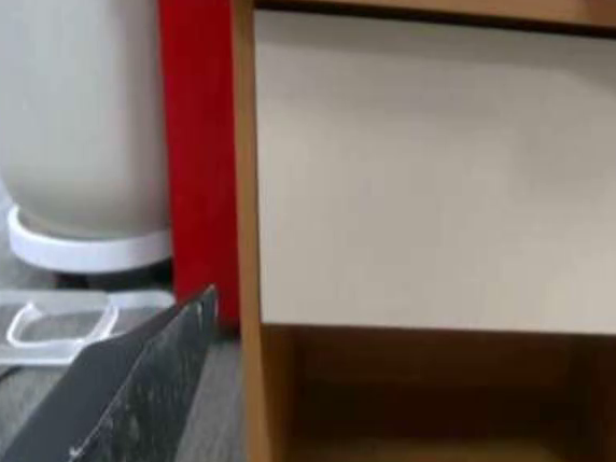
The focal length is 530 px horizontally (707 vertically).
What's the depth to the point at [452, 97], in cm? roughly 30.0 centimetres
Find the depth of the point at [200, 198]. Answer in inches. roughly 34.1 inches
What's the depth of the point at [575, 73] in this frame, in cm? roughly 28.9 centimetres
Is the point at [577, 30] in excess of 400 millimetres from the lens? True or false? false
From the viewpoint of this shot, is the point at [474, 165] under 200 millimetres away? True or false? false
